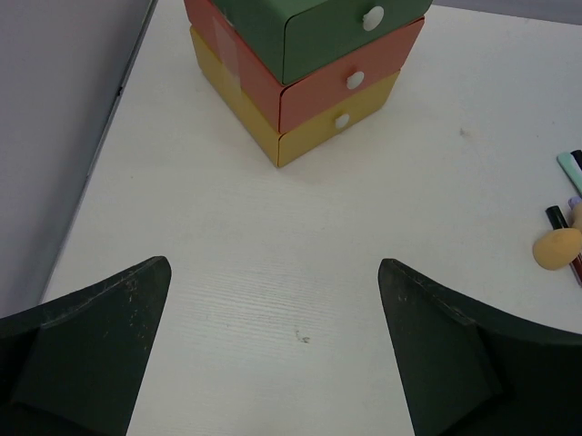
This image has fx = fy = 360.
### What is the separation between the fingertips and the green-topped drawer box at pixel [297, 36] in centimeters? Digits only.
19.8

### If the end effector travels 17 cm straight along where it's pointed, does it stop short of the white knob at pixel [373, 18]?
yep

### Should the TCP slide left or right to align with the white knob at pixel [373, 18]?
right

